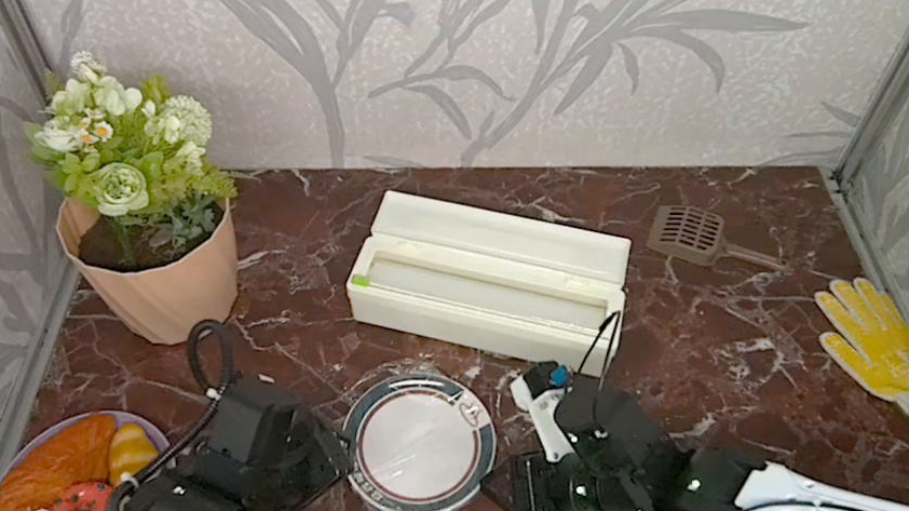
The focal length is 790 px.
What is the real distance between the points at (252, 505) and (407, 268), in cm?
44.7
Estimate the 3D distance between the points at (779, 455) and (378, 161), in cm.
70.1
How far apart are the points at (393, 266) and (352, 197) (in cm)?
20.9
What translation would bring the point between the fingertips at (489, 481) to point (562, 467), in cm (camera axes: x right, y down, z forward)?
6.0, -4.1, -9.3
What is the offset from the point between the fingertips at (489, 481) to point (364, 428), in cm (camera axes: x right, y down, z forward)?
-14.1, -2.2, 13.7
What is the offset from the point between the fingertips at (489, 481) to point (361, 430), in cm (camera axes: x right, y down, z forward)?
-14.4, -2.0, 13.4
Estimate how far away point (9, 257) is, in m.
1.06
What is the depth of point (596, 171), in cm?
124.8
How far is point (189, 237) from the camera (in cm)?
97.0
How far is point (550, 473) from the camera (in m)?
0.73
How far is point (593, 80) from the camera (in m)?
1.16
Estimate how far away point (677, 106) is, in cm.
118.7
